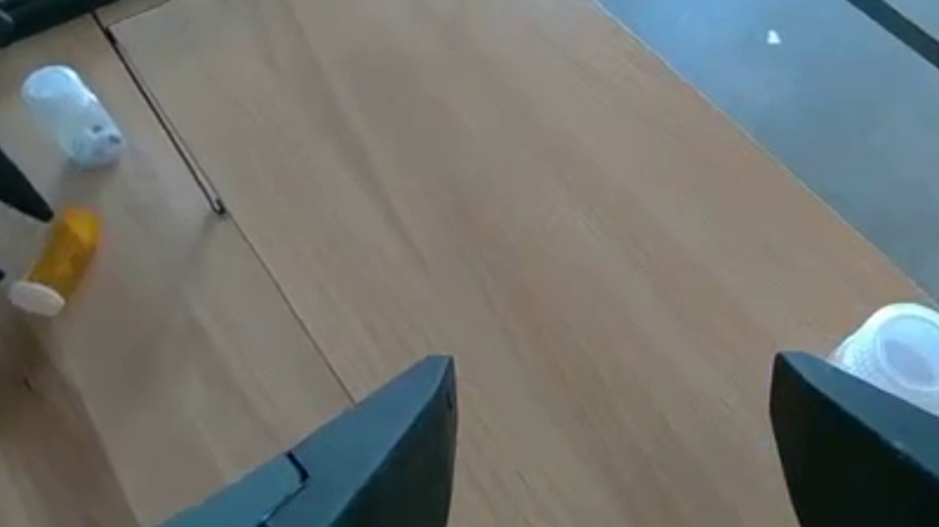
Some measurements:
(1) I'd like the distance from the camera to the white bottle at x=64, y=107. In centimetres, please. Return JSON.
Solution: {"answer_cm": 45.3}
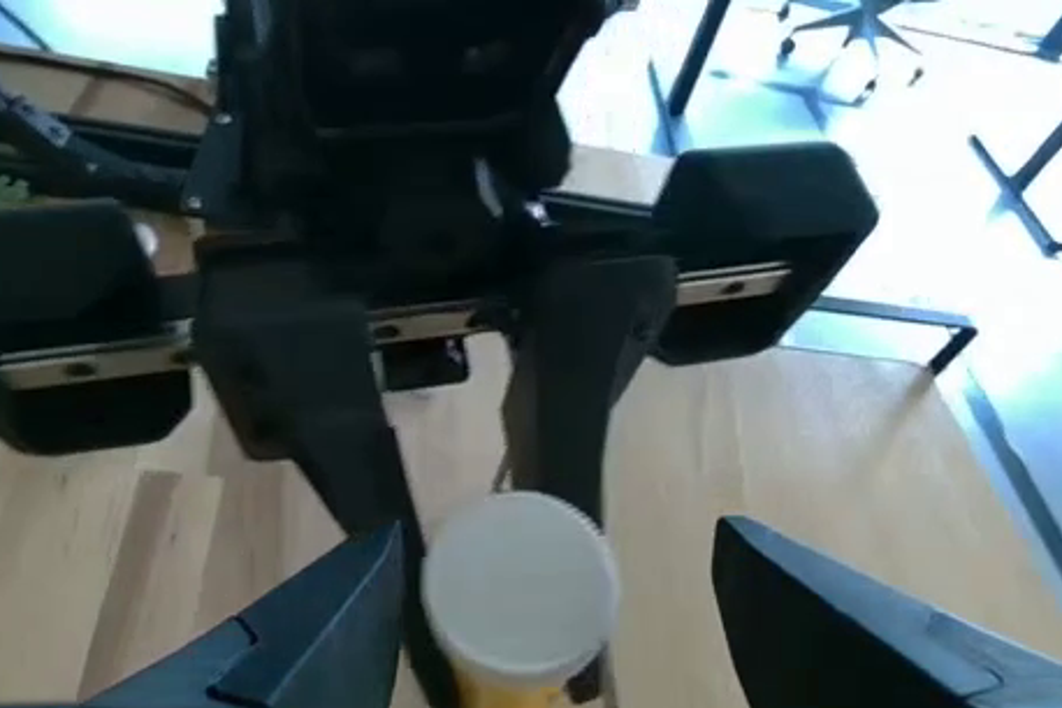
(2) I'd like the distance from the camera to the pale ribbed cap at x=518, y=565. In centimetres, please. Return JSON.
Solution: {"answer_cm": 10.5}
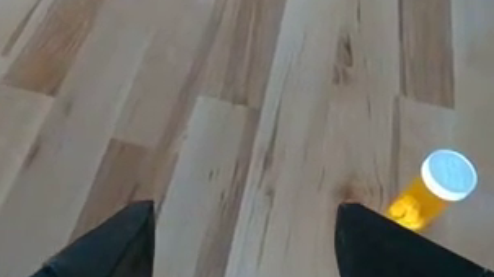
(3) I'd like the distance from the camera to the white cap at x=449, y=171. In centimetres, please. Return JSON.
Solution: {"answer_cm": 26.9}
